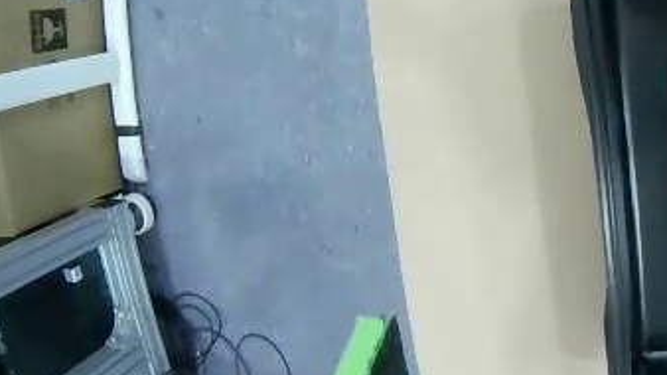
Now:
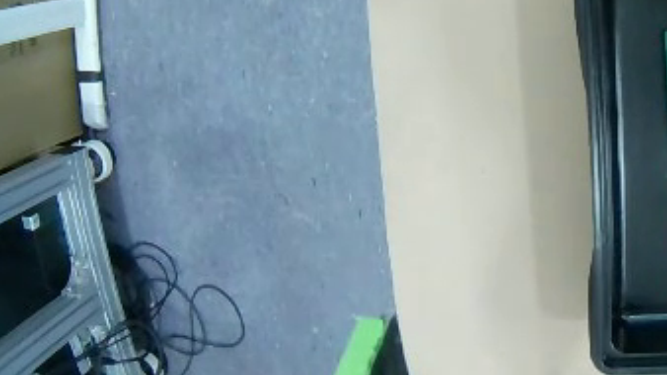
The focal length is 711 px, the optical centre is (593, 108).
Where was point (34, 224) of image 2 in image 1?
[76, 276]
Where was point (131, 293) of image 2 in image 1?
[176, 342]
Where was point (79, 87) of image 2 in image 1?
[118, 141]
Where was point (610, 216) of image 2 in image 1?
[624, 251]
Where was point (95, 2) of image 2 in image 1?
[130, 58]
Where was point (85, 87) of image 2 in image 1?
[124, 141]
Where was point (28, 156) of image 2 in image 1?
[69, 210]
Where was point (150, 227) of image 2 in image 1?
[194, 278]
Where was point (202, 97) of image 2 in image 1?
[240, 148]
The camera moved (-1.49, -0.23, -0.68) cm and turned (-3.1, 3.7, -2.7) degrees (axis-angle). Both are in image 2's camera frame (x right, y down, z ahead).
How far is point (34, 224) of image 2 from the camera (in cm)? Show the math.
In image 1: (76, 276)
Lens distortion: too large to triangulate
Depth ≈ 101.4 cm
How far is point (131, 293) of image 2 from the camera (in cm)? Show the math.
In image 1: (176, 342)
Lens distortion: too large to triangulate
Depth ≈ 126.1 cm
